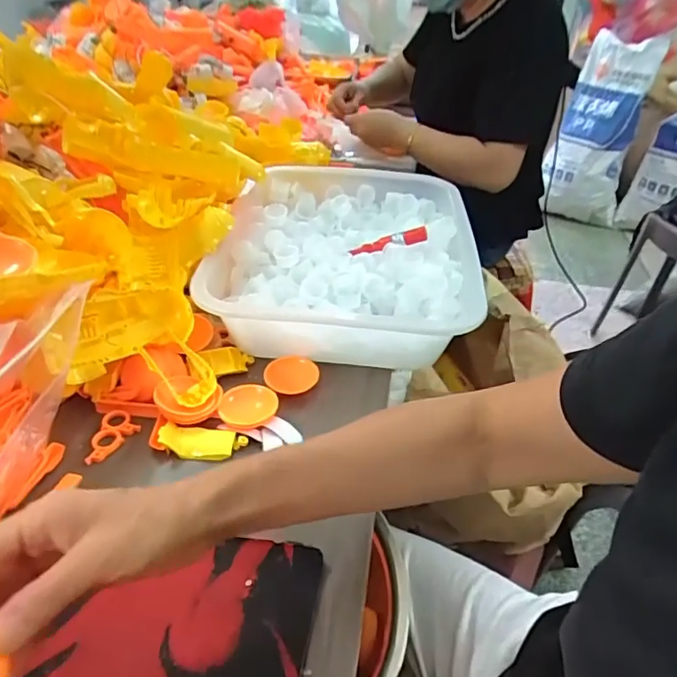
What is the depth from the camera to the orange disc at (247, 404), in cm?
50.6
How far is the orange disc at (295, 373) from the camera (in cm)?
55.0
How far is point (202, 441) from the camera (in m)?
0.47
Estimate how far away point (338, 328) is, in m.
0.62
